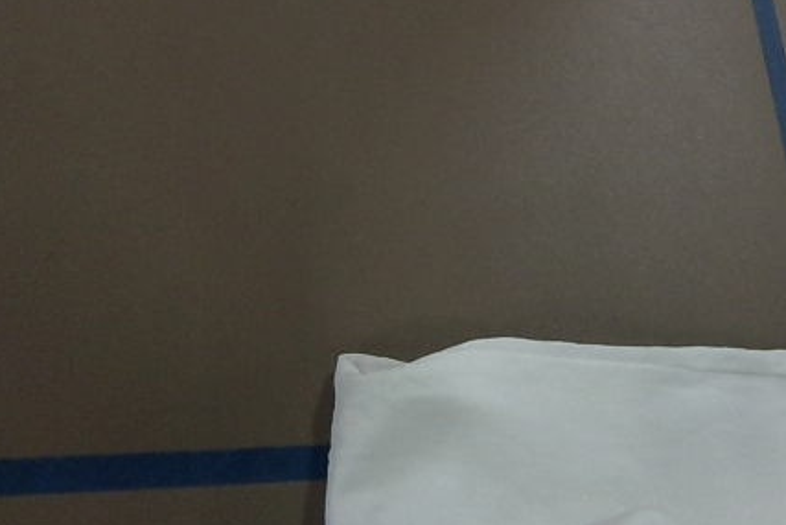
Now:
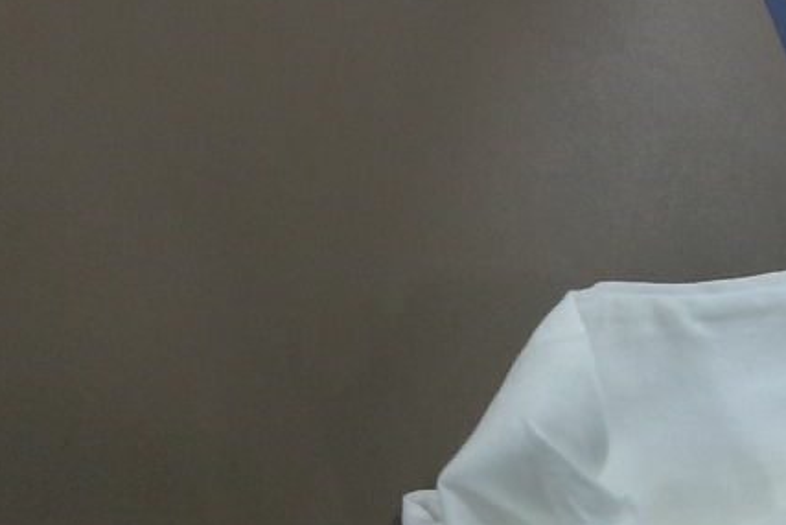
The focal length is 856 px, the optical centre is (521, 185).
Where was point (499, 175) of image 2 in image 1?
[475, 93]
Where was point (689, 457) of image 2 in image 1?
[602, 360]
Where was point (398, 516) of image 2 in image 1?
[338, 368]
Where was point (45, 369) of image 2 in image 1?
[45, 195]
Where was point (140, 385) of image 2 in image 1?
[128, 223]
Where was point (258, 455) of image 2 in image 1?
[223, 298]
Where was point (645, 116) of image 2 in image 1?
[617, 62]
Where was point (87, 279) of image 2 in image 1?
[93, 124]
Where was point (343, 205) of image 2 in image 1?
[330, 96]
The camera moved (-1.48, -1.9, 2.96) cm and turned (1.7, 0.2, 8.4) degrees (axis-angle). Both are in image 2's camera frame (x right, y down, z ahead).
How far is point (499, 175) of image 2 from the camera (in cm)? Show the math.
Match in image 1: (475, 93)
Lens distortion: small
Without the rotation = (475, 93) rotated by (-1.7, -0.2, -8.4) degrees = (461, 126)
Shift in y = 126 - 175 = -49 px
Pixels from centre = 126 - 185 = -59 px
Depth = (focal length * move down - pixels from centre * move ahead) / shift = (856 * (-1.9) - (-59) * 2.96) / (-49) = (-1626.4 - (-174.64)) / (-49) = -1451.76 / (-49) = 29.6 cm
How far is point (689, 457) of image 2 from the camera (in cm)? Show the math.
Match in image 1: (602, 360)
Lens distortion: small
Without the rotation = (602, 360) rotated by (-1.7, -0.2, -8.4) degrees = (626, 373)
Shift in y = 373 - 457 = -84 px
Pixels from centre = 373 - 185 = 188 px
Depth = (focal length * move down - pixels from centre * move ahead) / shift = (856 * (-1.9) - 188 * 2.96) / (-84) = (-1626.4 - 556.48) / (-84) = -2182.88 / (-84) = 26.0 cm
